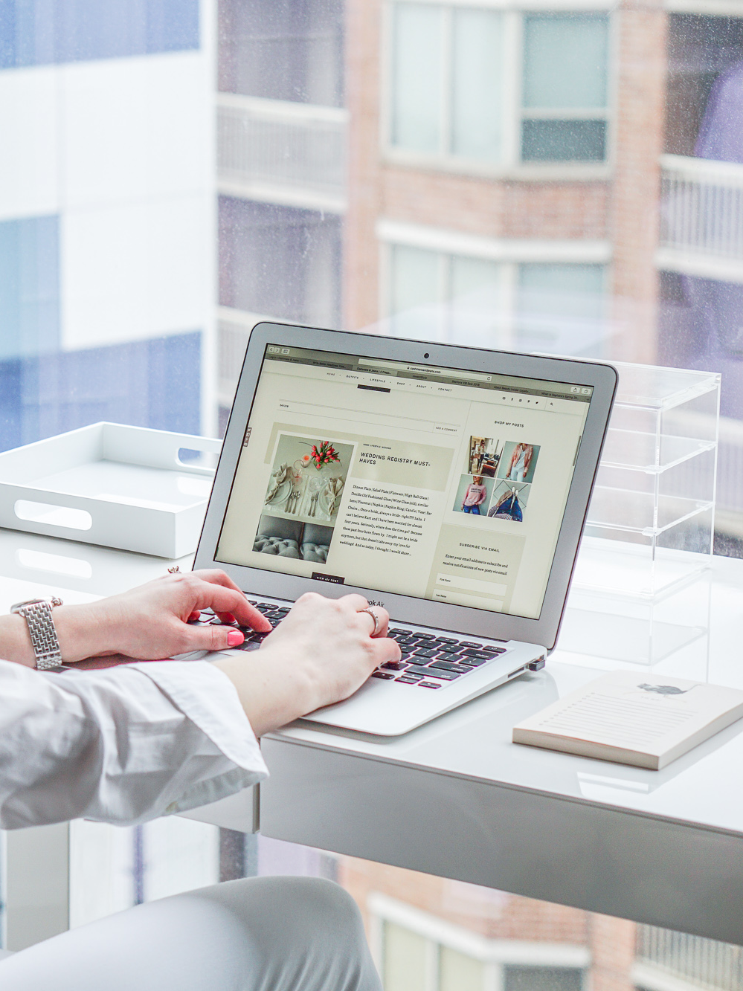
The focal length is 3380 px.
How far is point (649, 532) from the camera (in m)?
2.671
